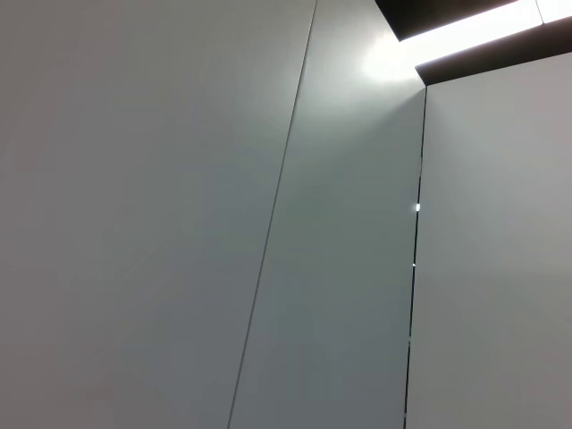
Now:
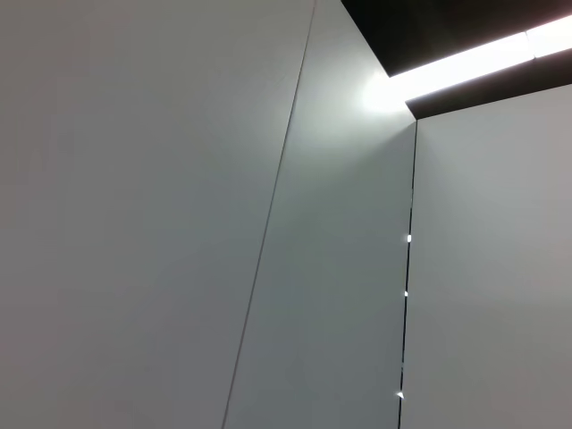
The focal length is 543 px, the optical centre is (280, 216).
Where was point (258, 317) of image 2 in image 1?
[268, 288]
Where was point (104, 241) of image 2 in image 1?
[112, 213]
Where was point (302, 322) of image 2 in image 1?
[311, 293]
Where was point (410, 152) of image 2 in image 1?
[419, 120]
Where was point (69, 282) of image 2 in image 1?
[77, 255]
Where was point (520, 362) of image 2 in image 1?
[529, 332]
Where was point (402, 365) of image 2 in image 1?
[409, 338]
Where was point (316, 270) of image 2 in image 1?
[325, 241]
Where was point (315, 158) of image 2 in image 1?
[324, 127]
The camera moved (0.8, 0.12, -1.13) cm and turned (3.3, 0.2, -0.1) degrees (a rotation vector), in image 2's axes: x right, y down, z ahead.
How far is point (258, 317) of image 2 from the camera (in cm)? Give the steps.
Match in image 1: (268, 288)
Lens distortion: small
Without the rotation = (268, 288) rotated by (-3.3, -0.2, 0.1) degrees = (266, 320)
Shift in x = 266 - 258 = 8 px, too small to triangulate
Depth by eye ≈ 60.8 cm
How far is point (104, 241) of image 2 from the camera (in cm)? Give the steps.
Match in image 1: (112, 213)
Lens distortion: small
Without the rotation = (112, 213) rotated by (-3.3, -0.2, 0.1) degrees = (110, 244)
Shift in x = 110 - 104 = 6 px, too small to triangulate
Depth by eye ≈ 45.3 cm
